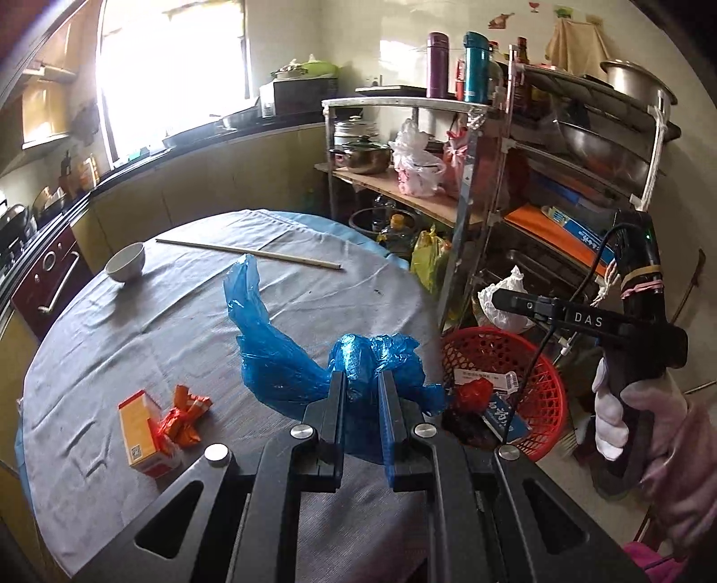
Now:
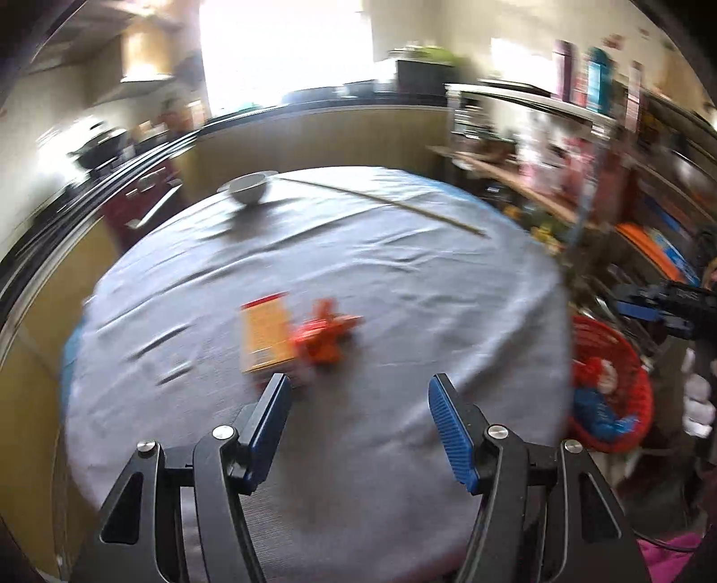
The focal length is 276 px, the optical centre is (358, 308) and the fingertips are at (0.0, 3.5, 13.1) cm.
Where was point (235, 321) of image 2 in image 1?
[119, 418]
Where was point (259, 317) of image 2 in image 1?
[130, 416]
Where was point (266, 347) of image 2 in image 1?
[138, 443]
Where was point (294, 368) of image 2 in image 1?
[160, 458]
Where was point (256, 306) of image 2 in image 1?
[127, 404]
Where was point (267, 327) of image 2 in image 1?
[137, 424]
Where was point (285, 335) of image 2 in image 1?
[151, 429]
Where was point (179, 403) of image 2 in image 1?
[101, 493]
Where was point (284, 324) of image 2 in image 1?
[149, 420]
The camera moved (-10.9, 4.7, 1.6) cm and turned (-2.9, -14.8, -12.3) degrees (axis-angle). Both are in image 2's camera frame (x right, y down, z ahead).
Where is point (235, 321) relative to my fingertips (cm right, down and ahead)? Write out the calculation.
In image 1: (119, 418)
Lens distortion: too large to triangulate
Depth ≈ 31.5 cm
Right of the camera ≈ -15.0 cm
Down from the camera ≈ 1.6 cm
Offset = (right, down, depth) - fingertips = (-15.0, 1.6, 31.5) - (0.0, 3.5, 13.1) = (-15.0, -1.9, 18.4) cm
Between the fingers? no
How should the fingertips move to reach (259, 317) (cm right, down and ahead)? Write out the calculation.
In image 1: (130, 416)
Lens distortion: too large to triangulate
Depth ≈ 25.1 cm
Right of the camera ≈ -9.4 cm
Down from the camera ≈ 0.9 cm
Offset = (right, down, depth) - fingertips = (-9.4, 0.9, 25.1) - (0.0, 3.5, 13.1) = (-9.4, -2.6, 12.0) cm
Between the fingers? no
